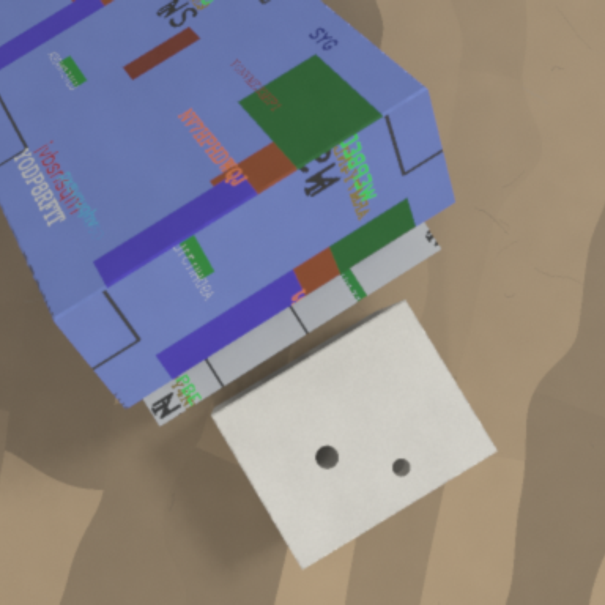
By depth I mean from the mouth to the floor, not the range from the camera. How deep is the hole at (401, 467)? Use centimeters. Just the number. 1.0
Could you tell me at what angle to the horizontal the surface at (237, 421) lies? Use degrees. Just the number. 0
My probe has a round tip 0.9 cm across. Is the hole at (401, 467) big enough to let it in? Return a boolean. False
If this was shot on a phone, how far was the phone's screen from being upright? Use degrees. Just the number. 84
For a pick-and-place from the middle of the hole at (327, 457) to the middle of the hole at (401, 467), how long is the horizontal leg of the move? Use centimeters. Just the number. 2.1
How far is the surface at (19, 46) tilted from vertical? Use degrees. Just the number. 51
